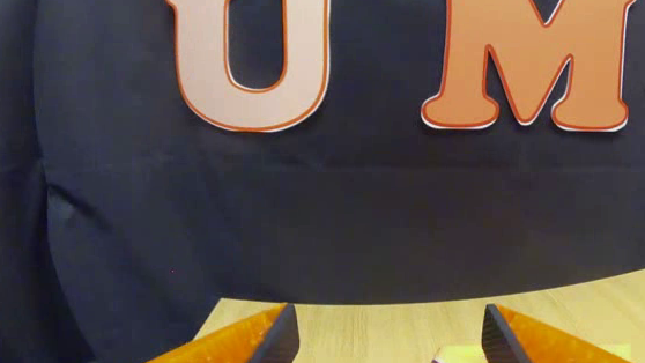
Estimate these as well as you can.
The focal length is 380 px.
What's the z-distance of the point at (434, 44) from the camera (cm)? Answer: About 49.7 centimetres
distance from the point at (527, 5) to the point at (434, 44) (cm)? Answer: About 16.4 centimetres
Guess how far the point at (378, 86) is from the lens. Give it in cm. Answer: About 54.1 centimetres
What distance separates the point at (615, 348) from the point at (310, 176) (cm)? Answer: About 62.7 centimetres
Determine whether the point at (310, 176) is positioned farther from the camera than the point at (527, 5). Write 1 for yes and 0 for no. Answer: 1
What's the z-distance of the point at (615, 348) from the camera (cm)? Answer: About 41.2 centimetres
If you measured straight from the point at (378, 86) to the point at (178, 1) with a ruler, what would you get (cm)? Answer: About 39.7 centimetres
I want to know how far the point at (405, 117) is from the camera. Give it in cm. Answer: About 54.8 centimetres
